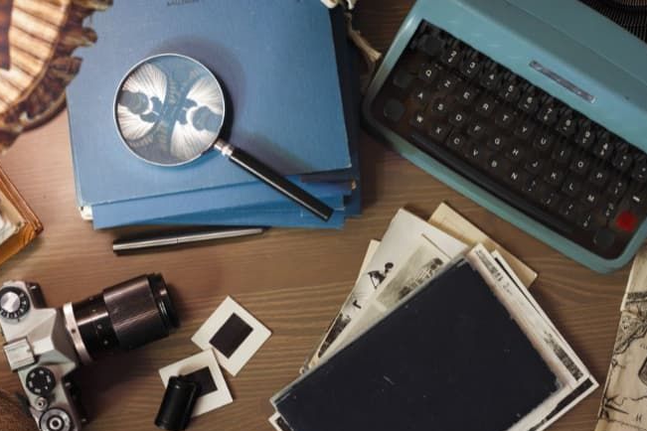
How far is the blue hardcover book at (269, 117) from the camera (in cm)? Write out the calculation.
Opposite edges: (67, 102), (357, 102)
Actual size ≈ 33.4 cm
Size in the image = 357 - 67 = 290 px
Focal length ≈ 700 px
Distance from the camera = focal length × actual size / size in the image = 700 × 33.4 / 290 = 80.6 cm
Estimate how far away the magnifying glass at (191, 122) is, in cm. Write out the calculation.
Opposite edges: (122, 139), (331, 208)
Actual size ≈ 24.5 cm
Size in the image = √((331 - 122)² + (208 - 139)²) = 220 px
Distance from the camera = focal length × actual size / size in the image = 700 × 24.5 / 220 = 78.0 cm
